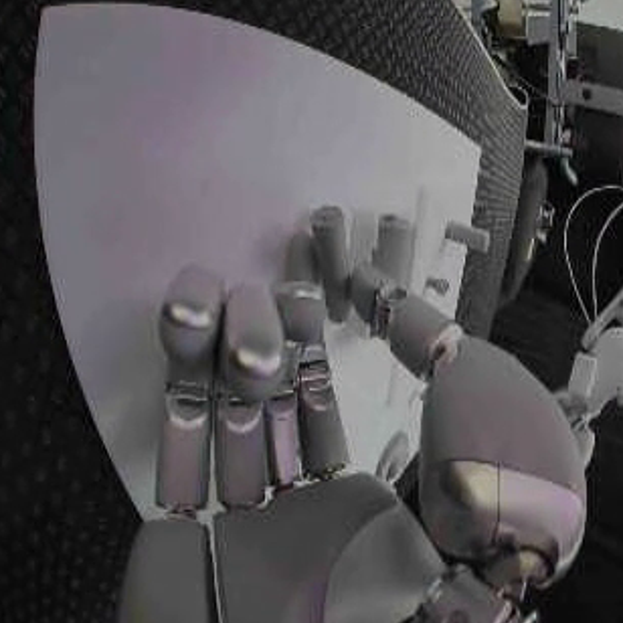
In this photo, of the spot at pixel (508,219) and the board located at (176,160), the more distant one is the spot at pixel (508,219).
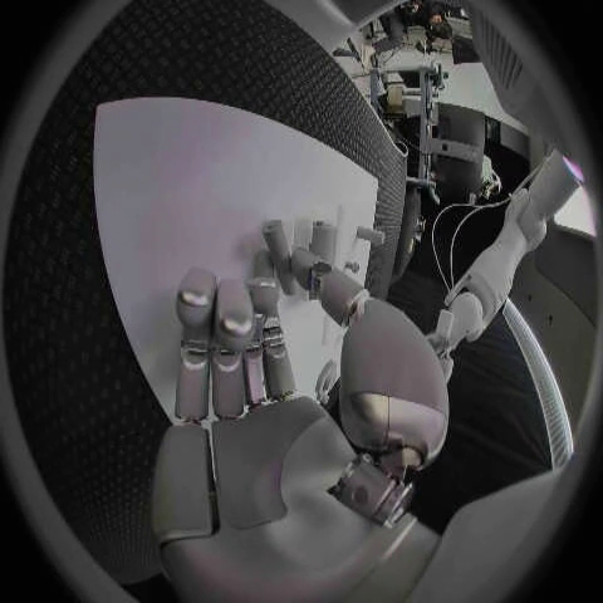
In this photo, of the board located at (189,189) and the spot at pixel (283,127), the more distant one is the spot at pixel (283,127).
